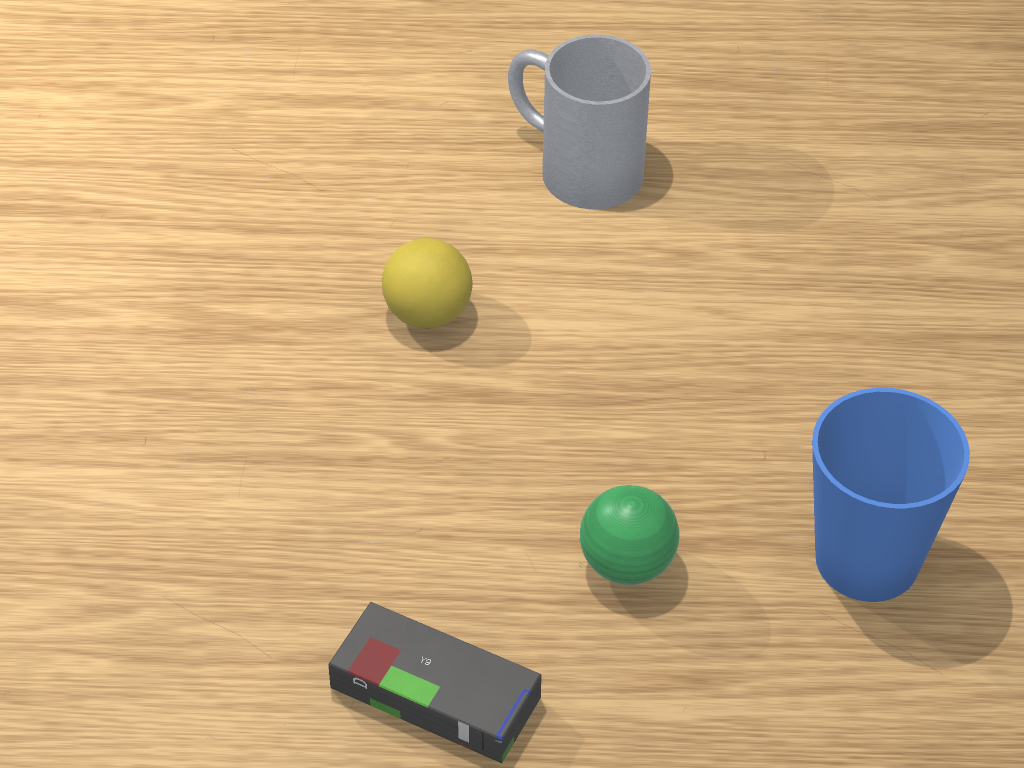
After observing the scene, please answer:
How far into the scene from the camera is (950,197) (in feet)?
4.967

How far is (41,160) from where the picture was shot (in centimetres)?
153.1

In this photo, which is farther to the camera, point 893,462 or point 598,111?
point 598,111

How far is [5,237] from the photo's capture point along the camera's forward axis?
58.37 inches

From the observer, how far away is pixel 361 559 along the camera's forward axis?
1312 millimetres

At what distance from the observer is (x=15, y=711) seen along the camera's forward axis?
1.242 m

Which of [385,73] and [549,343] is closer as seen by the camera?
[549,343]

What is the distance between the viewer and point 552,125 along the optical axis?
4.818 ft

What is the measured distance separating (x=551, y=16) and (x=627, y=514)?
502mm

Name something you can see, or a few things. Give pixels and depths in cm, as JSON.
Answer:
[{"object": "cup", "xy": [884, 467], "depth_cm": 130.1}]

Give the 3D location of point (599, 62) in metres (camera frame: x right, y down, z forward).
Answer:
(0.058, -0.212, 1.493)

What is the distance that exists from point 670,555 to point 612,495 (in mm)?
47

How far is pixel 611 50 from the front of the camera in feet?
4.867

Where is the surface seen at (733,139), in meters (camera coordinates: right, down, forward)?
(0.151, -0.167, 1.550)

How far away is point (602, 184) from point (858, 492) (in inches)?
11.64

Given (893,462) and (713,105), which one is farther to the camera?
(713,105)

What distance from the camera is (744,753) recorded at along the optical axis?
1.228 m

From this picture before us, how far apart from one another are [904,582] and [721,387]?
7.29 inches
